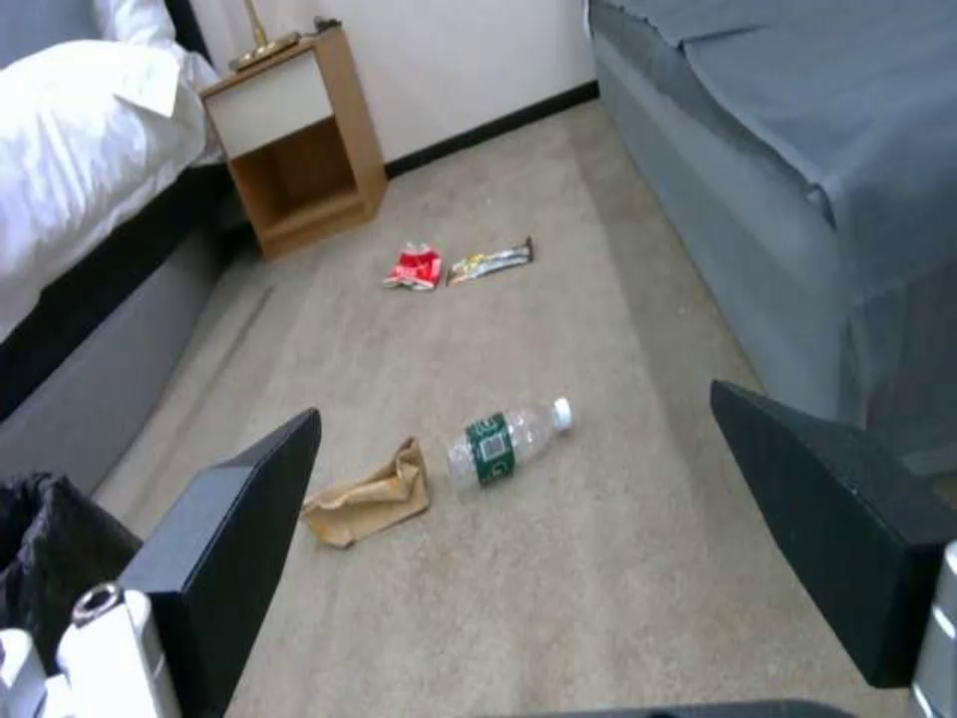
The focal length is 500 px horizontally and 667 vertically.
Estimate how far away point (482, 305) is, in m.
1.031
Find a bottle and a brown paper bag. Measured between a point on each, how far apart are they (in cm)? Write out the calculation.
Bottle: pixel (499, 442), depth ≈ 65.9 cm
Brown paper bag: pixel (344, 515), depth ≈ 68.7 cm
Gap in the image plane ≈ 23.0 cm
Depth gap = 68.7 - 65.9 = 2.8 cm
Total distance = √(gap in the image plane² + depth gap²) = √(23.0² + 2.8²) = 23.2 cm
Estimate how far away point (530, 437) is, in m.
0.690
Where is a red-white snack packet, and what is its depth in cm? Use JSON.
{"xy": [417, 270], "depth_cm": 122.0}
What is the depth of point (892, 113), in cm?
34.9
